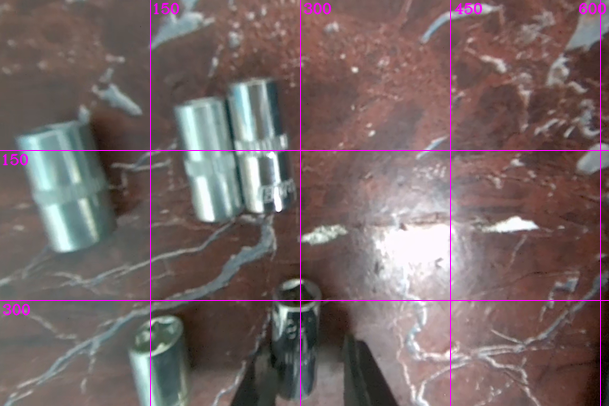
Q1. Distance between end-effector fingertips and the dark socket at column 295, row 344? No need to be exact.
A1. 0.01 m

